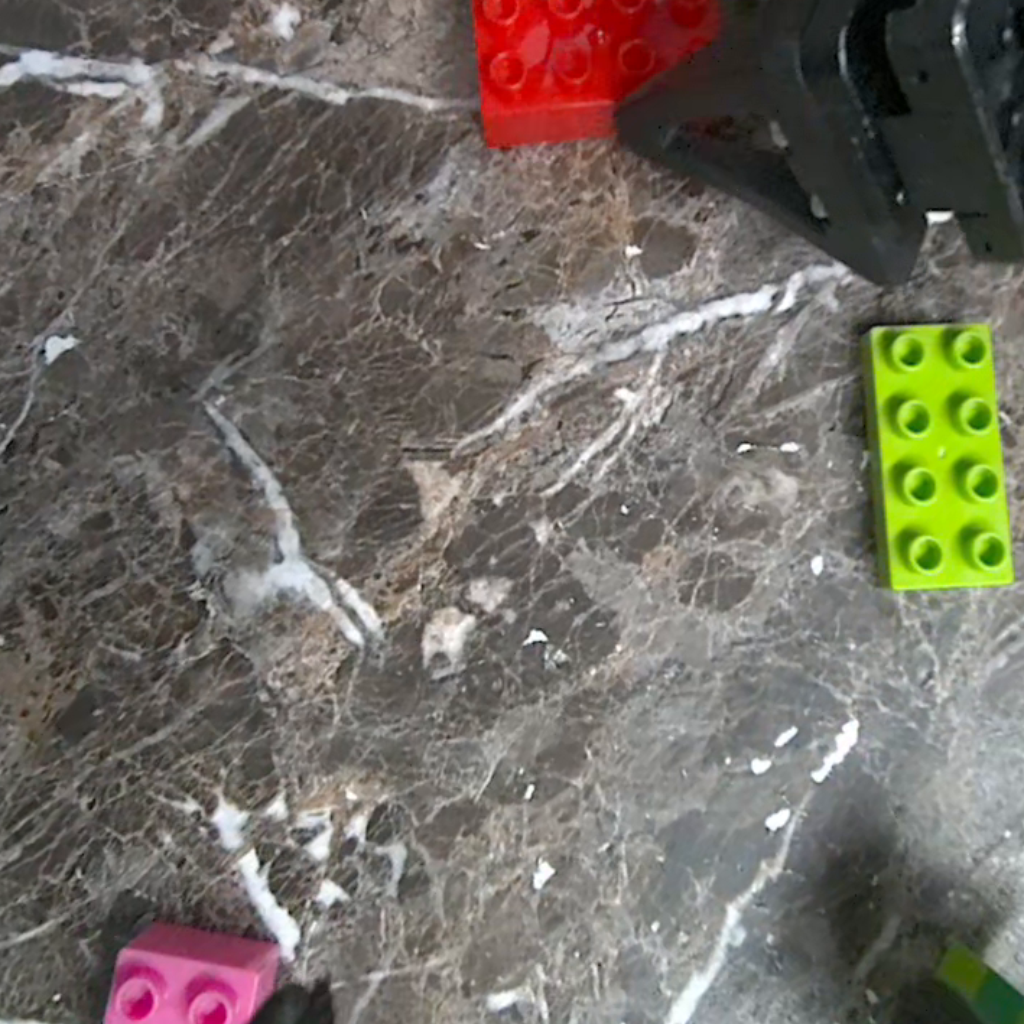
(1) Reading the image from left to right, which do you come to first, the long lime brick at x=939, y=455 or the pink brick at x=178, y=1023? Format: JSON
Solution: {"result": "the pink brick"}
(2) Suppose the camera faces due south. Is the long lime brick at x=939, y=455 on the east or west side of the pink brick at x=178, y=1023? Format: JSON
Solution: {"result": "west"}
